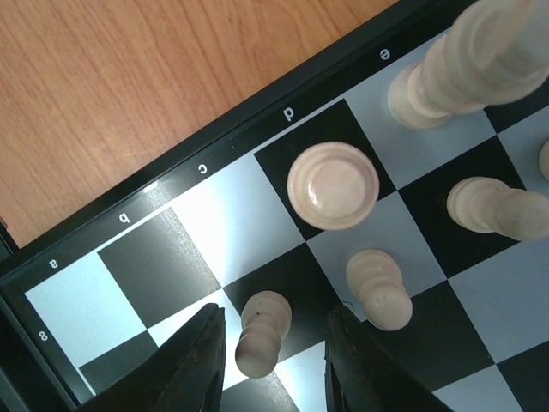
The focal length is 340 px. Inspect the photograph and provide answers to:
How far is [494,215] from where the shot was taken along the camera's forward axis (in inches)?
3.12

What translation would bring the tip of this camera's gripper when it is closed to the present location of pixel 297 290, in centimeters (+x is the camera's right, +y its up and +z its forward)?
(0.6, 0.7, 1.3)

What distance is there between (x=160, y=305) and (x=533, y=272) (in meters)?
0.118

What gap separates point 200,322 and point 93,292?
0.203 feet

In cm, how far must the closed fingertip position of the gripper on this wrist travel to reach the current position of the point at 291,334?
1.8

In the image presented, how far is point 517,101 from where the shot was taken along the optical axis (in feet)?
0.307

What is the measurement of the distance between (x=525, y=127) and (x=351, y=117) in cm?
4.9

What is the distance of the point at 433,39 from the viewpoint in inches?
3.70

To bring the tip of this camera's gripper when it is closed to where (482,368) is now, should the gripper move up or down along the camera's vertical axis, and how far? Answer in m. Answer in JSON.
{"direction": "down", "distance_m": 0.018}

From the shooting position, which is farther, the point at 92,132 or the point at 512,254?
the point at 92,132

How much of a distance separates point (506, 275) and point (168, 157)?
11.0 centimetres

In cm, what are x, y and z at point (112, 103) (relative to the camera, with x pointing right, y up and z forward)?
(-6.0, 3.8, 12.3)

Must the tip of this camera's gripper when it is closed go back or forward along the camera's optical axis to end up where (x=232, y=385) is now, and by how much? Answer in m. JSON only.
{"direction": "forward", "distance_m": 0.020}

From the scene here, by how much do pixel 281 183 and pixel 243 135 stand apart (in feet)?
0.062

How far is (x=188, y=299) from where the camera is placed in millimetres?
112

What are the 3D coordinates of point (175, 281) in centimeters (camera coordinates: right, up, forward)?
(-3.3, -2.5, 11.2)

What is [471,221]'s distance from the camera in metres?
0.091

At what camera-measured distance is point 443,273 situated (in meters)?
0.102

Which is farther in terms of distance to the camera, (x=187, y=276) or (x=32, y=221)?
(x=32, y=221)

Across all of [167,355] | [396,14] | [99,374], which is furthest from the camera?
[99,374]

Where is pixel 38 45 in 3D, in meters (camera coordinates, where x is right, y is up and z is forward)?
(-0.087, 0.059, 0.123)

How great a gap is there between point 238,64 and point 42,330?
0.388ft

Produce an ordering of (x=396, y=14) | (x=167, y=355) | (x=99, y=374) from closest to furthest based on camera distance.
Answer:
1. (x=167, y=355)
2. (x=396, y=14)
3. (x=99, y=374)

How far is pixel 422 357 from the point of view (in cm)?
10.6

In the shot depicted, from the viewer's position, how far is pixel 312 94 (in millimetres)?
99

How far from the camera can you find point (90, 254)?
0.373 feet

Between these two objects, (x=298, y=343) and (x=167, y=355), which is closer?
(x=167, y=355)
